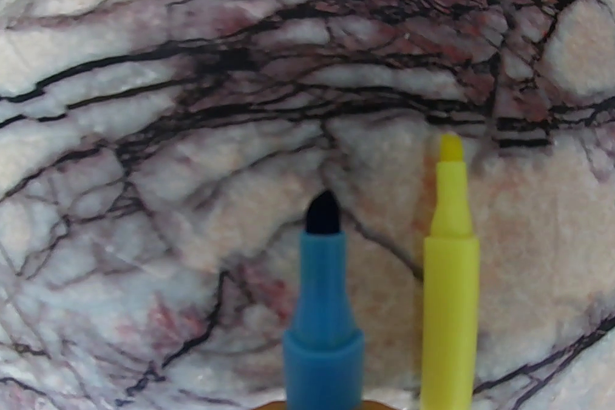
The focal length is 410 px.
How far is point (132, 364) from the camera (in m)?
0.106
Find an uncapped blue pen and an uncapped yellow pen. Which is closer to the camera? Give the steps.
Uncapped blue pen: pixel (322, 296), depth ≈ 6.8 cm
Uncapped yellow pen: pixel (451, 283), depth ≈ 9.8 cm
Compare the depths: 6.8 < 9.8
Answer: uncapped blue pen
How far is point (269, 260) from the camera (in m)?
0.108
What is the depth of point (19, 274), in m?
0.105
